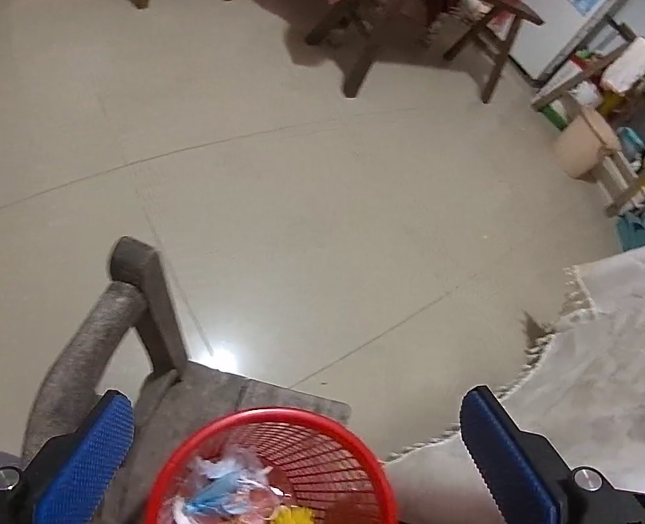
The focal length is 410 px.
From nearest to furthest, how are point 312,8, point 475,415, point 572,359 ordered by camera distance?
point 475,415
point 572,359
point 312,8

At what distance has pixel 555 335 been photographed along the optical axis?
2.302 feet

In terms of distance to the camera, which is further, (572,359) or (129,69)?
(129,69)

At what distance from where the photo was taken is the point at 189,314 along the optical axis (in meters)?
0.73

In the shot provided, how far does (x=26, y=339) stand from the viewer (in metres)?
0.58

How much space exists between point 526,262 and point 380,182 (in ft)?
1.78

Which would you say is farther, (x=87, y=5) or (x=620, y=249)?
(x=620, y=249)

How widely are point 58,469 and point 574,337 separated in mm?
765

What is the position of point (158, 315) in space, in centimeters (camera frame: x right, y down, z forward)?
(-12.3, 3.9, 28.8)

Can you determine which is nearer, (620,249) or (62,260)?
(62,260)

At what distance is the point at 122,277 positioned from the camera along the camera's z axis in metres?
0.25

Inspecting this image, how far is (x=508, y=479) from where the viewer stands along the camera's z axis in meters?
0.08

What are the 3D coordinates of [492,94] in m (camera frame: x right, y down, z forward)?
(0.785, -0.767, 1.652)

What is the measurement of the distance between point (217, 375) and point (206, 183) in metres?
0.53

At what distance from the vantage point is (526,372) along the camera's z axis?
25.61 inches

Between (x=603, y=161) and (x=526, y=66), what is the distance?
2.342 ft

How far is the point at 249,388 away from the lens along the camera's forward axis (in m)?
0.47

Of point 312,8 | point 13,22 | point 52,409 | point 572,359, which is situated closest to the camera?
point 52,409

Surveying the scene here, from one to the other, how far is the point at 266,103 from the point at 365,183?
0.35 meters

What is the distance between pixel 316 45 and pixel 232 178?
71.1cm

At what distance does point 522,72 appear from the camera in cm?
199.7

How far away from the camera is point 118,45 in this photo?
3.171ft

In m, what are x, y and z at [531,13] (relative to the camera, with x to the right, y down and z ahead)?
(0.850, -0.995, 1.265)
